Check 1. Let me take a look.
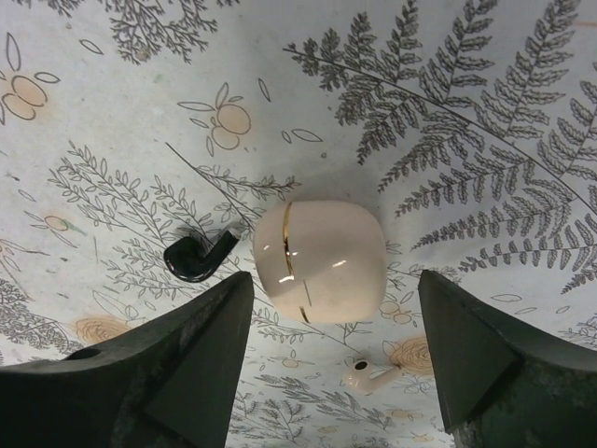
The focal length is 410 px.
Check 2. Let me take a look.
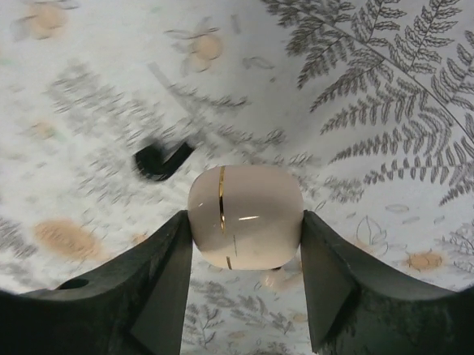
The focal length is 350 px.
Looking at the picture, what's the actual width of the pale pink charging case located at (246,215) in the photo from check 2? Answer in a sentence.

That'd be about 41 mm.

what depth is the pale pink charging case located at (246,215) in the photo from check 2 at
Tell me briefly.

Roughly 125 mm.

